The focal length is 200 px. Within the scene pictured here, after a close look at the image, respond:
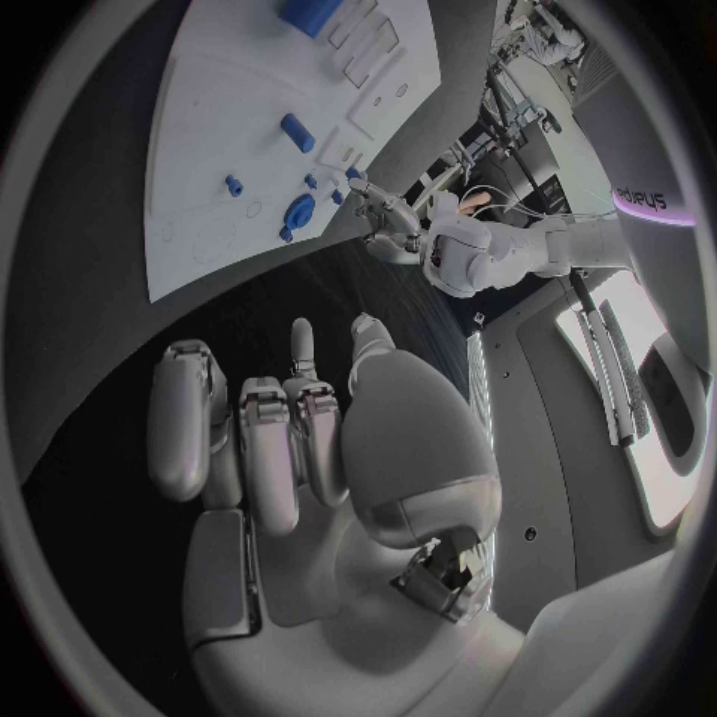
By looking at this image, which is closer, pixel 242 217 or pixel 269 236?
pixel 242 217

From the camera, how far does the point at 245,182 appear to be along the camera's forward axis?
0.547 ft

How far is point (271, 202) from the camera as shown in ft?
0.778

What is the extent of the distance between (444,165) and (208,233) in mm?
2269

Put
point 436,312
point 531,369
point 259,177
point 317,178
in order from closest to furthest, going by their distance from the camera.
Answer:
point 259,177 < point 317,178 < point 531,369 < point 436,312

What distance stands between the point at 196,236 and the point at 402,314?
1426 mm

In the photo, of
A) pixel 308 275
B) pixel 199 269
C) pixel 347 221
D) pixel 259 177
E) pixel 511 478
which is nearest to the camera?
pixel 259 177

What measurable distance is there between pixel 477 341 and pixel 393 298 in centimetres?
199.2

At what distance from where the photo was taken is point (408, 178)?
577 mm

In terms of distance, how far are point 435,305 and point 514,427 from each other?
1462mm

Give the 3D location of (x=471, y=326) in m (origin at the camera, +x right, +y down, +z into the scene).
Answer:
(1.871, -0.402, 2.860)

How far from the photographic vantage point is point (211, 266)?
23.1 cm

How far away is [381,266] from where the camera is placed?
153.6 centimetres

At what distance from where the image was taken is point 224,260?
9.80 inches

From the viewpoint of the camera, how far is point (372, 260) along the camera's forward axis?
143.7 cm

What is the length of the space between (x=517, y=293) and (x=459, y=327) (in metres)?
1.038

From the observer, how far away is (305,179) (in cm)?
25.0

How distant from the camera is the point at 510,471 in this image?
45.19 inches

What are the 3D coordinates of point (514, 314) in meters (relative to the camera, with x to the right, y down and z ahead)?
(2.323, -0.503, 2.327)

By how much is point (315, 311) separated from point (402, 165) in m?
0.537

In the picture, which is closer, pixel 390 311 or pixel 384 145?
pixel 384 145

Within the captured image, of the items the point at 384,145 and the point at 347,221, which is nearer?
the point at 384,145

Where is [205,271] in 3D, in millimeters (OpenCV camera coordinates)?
(-207, -97, 226)
